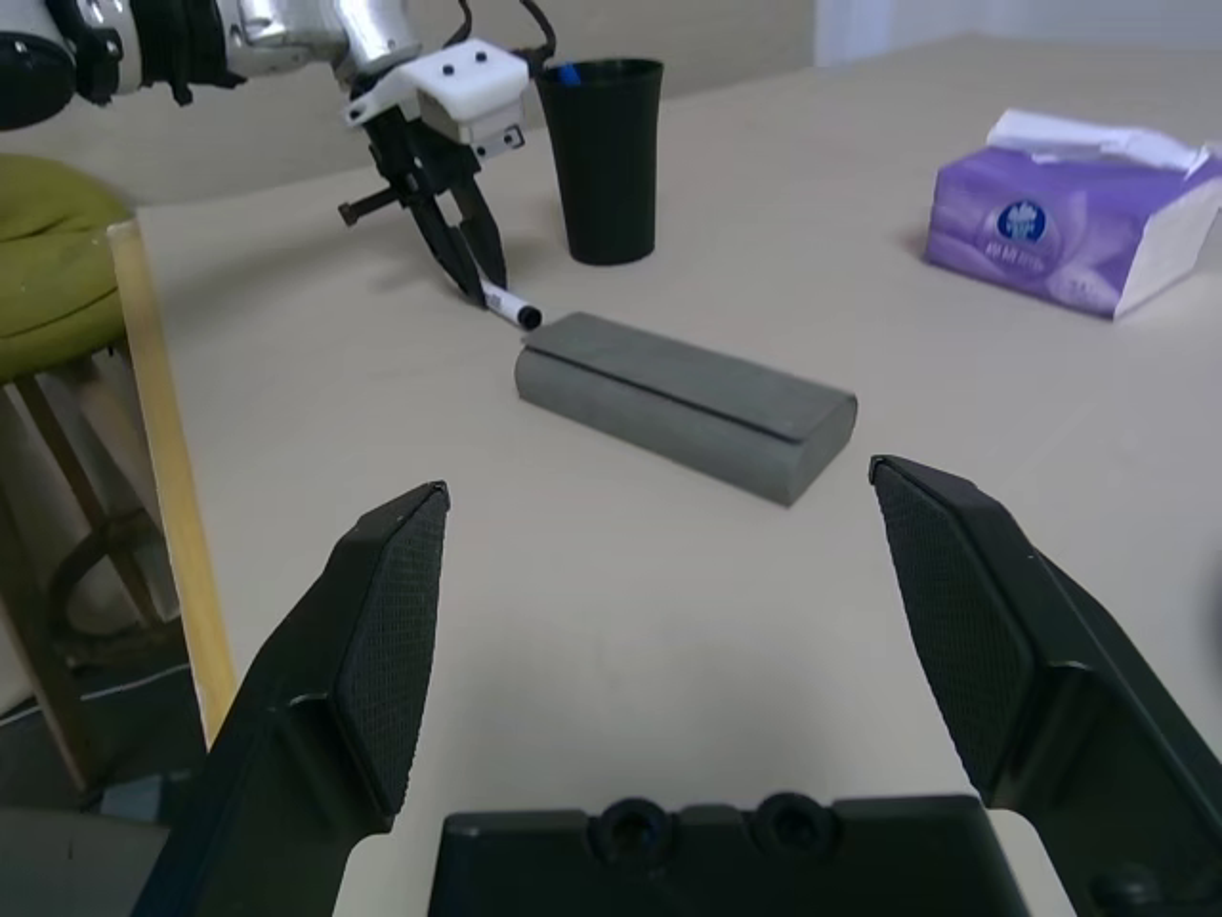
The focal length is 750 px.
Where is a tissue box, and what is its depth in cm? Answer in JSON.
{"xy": [1070, 209], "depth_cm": 39.4}
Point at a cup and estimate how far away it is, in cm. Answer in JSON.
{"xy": [606, 155], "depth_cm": 47.1}
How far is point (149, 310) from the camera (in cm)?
51.8
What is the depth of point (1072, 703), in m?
0.079
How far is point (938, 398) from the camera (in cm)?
36.1
